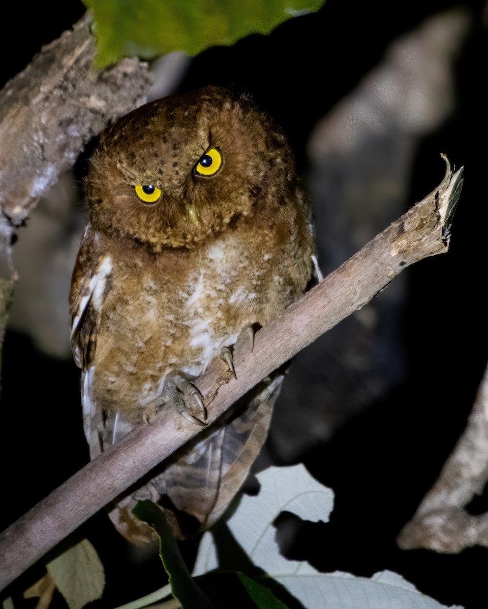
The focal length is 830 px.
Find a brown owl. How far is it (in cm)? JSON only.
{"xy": [183, 283], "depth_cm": 31.4}
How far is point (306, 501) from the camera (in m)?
0.327
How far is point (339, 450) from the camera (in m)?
0.444
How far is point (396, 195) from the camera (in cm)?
42.7
